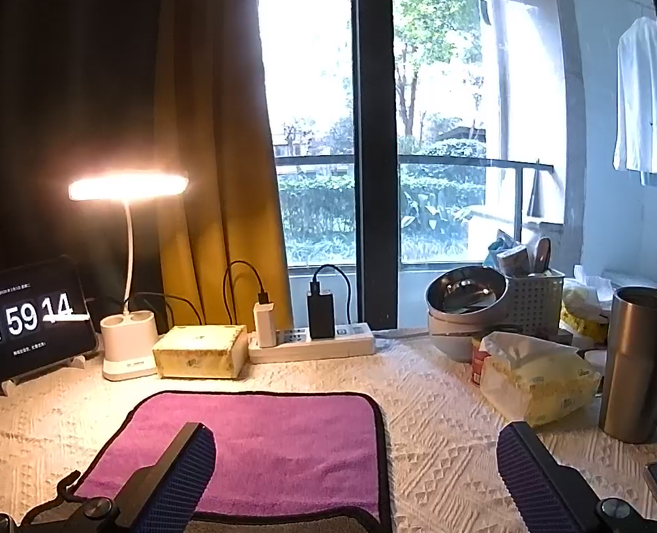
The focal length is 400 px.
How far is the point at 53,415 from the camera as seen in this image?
0.418 meters

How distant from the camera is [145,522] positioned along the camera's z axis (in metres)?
0.067

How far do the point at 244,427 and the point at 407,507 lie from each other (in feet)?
0.667

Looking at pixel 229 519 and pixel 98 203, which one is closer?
pixel 229 519

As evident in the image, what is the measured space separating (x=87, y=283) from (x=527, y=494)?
0.742 m

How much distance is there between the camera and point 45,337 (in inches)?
21.41

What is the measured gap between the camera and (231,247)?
0.645 m

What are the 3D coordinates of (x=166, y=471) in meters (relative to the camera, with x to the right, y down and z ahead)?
(-0.040, 0.048, 0.082)

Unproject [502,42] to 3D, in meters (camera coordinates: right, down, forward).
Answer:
(1.005, -1.388, 1.992)

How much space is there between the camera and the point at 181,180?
493 millimetres

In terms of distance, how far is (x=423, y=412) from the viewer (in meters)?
0.429

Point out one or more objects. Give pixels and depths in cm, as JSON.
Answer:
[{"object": "steel tumbler", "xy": [642, 363], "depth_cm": 29.2}]

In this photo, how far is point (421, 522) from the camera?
26.4cm

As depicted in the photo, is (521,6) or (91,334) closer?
(91,334)

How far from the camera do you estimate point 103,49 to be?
53.4 cm

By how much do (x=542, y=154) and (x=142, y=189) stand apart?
2.352 m

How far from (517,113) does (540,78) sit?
0.285 m

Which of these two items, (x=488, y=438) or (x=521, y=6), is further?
(x=521, y=6)
